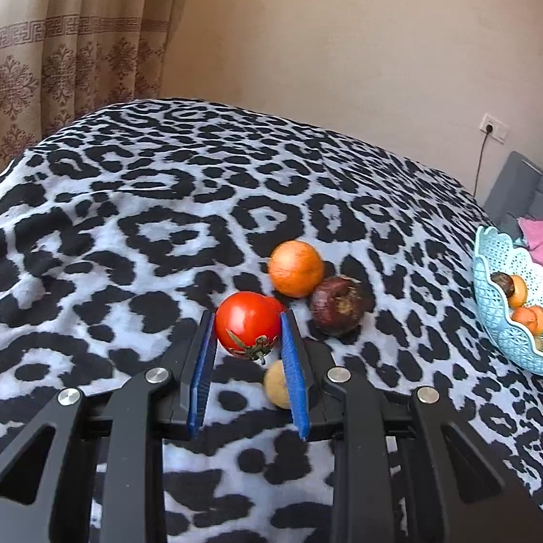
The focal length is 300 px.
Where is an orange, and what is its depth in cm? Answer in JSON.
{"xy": [295, 268], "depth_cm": 19.7}
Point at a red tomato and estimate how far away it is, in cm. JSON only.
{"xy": [249, 326], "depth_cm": 10.9}
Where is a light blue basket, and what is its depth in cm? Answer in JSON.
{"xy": [492, 306], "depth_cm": 19.3}
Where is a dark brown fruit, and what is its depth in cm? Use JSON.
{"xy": [336, 306], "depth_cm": 18.6}
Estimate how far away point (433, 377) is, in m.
0.177
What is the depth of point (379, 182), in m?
0.403
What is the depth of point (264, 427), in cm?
13.7
